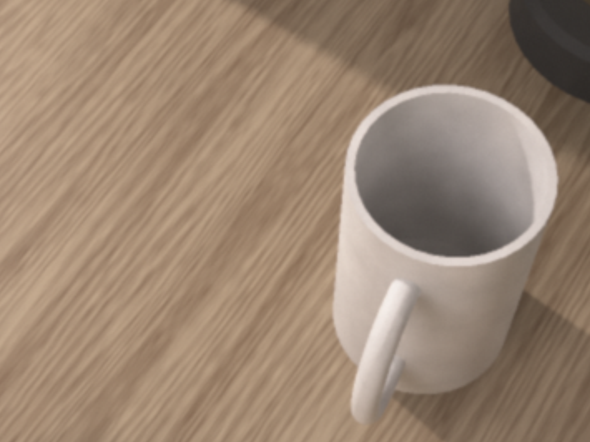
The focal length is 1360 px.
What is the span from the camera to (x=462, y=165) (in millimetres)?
510

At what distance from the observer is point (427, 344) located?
1.621 ft

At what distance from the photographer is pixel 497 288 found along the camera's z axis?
0.463m

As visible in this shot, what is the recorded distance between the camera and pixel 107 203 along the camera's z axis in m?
0.575

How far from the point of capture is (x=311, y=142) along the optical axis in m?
0.591

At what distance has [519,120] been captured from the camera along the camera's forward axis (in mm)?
466
